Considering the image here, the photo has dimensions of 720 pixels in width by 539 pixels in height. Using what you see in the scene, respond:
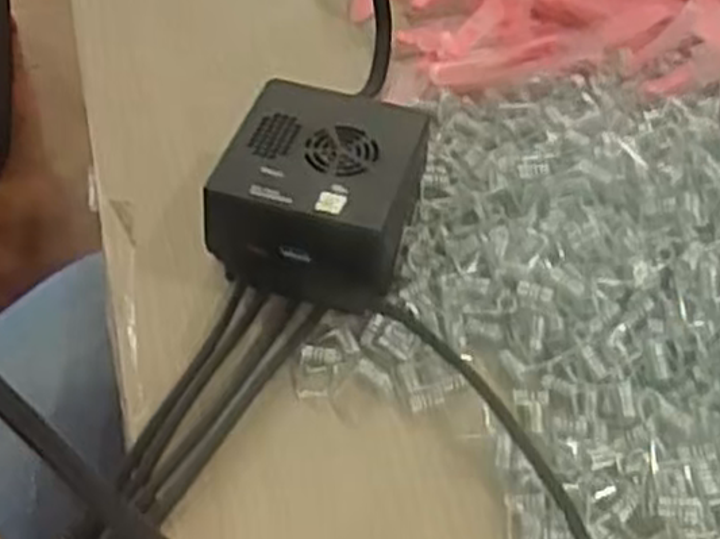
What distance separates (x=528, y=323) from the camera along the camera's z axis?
0.391 m

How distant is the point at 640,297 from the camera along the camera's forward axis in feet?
1.270

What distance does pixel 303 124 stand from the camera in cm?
41.1

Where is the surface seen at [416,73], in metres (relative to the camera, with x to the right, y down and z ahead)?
(0.029, -0.100, 0.510)

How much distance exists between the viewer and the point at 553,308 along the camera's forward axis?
0.388 meters

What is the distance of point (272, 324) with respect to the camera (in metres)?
0.398

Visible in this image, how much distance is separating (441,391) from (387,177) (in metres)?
0.086

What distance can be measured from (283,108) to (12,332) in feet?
0.507

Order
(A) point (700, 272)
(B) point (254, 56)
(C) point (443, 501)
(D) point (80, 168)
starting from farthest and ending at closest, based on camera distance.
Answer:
(D) point (80, 168) → (B) point (254, 56) → (A) point (700, 272) → (C) point (443, 501)

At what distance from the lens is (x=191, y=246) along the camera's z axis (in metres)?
0.424

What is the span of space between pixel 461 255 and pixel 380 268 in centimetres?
4.2

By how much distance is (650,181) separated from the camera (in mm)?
405

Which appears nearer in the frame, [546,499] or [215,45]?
[546,499]

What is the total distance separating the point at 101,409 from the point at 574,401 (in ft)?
0.634

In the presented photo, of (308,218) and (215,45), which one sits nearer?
(308,218)

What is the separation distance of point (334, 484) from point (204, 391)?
6.1 centimetres

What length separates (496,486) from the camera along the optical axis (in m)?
0.349

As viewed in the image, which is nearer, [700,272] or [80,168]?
[700,272]

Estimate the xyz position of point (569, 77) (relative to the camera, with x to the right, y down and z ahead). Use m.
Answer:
(0.100, -0.092, 0.483)

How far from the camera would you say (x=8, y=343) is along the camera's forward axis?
0.436 m

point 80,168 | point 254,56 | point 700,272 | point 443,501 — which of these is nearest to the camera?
point 443,501

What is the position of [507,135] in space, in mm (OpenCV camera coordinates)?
(68, -62, 464)

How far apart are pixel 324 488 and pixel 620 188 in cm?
17.1
